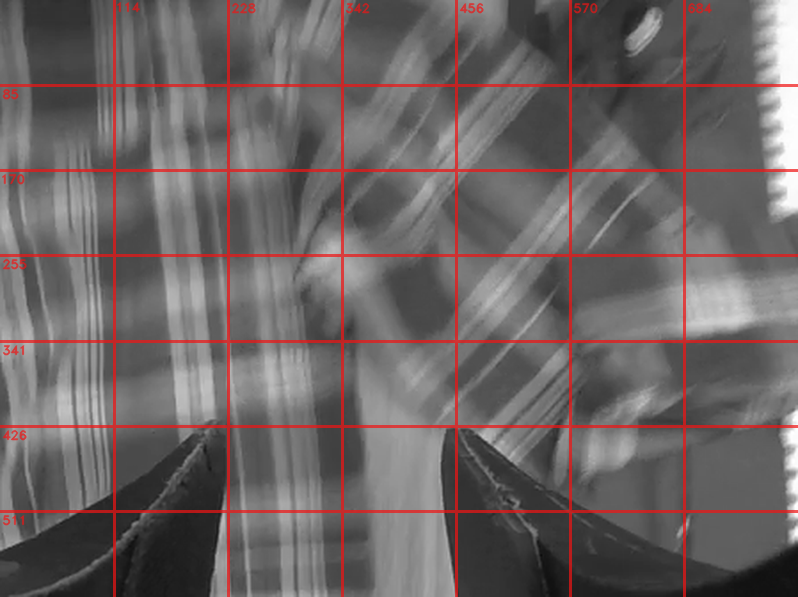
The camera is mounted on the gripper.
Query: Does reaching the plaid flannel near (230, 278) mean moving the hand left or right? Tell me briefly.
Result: My answer: left.
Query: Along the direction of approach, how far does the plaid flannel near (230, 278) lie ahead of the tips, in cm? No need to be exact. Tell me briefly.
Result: 18 centimetres or so.
